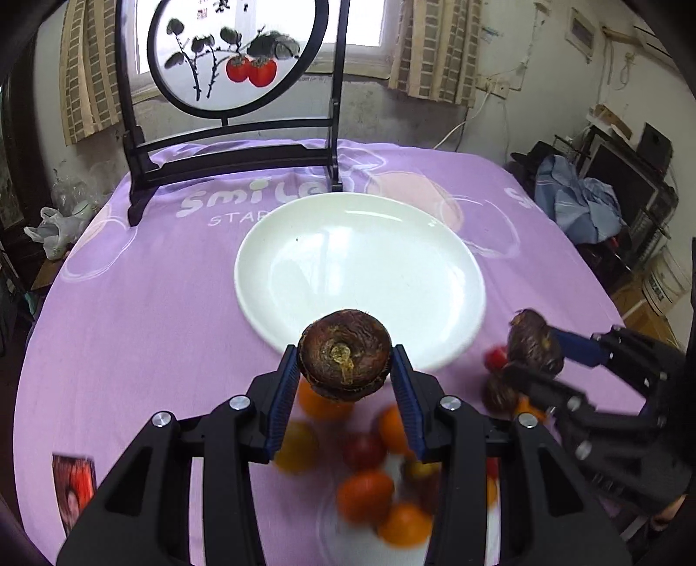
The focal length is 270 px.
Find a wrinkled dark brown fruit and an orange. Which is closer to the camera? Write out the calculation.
Wrinkled dark brown fruit: at (344, 358), depth ≈ 10.7 cm
Orange: at (317, 407), depth ≈ 17.1 cm
Compare the depths: 10.7 < 17.1
Answer: wrinkled dark brown fruit
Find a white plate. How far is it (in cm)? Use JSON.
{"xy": [322, 254], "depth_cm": 30.1}
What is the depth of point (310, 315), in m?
0.246
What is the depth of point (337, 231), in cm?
32.7
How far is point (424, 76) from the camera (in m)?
0.611
